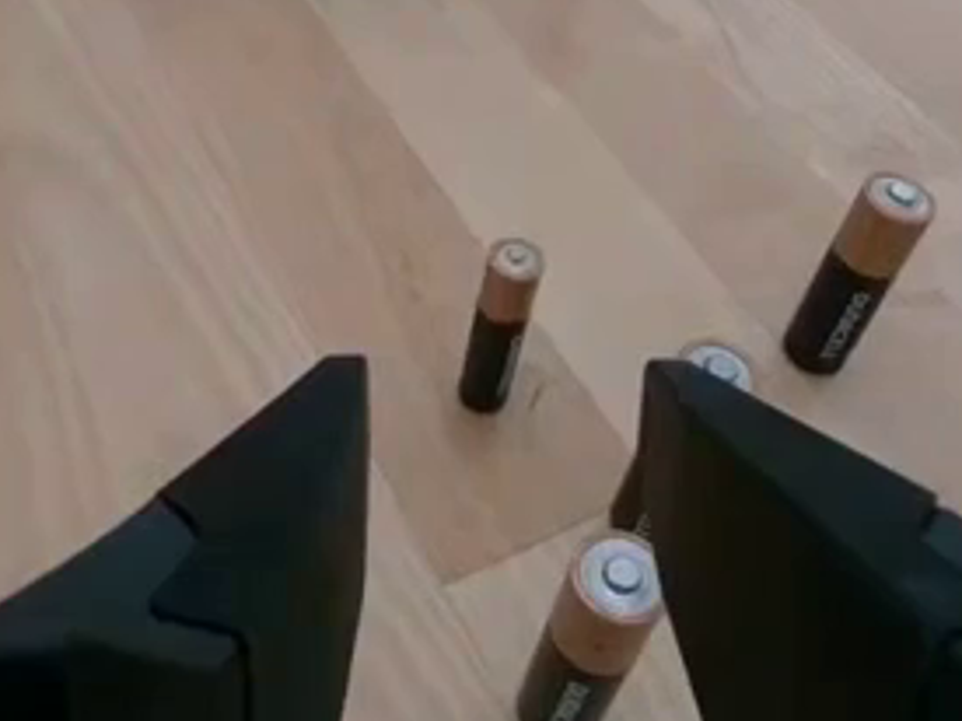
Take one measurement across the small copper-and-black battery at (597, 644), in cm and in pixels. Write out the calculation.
Actual span ≈ 1.3 cm
Endpoints: (546, 620), (634, 663)
Span in the image = √((634 − 546)² + (663 − 620)²) = 98 px
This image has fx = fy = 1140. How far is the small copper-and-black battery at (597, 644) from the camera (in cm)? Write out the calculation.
Depth = focal length × actual span ÷ span in the image = 1140 × 1.3 ÷ 98 = 15.1 cm
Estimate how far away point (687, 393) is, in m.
0.097
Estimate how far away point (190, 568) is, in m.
0.065
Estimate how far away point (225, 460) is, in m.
0.081
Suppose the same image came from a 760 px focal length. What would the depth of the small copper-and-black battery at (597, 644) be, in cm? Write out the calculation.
Depth = focal length × actual span ÷ span in the image = 760 × 1.3 ÷ 98 = 10.1 cm
